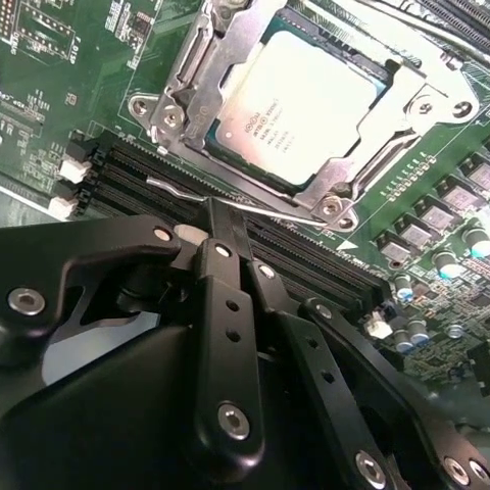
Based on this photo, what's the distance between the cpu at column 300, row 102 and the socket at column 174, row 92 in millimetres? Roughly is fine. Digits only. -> 44
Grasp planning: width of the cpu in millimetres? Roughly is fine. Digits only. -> 45
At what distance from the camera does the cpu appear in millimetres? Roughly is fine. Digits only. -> 133
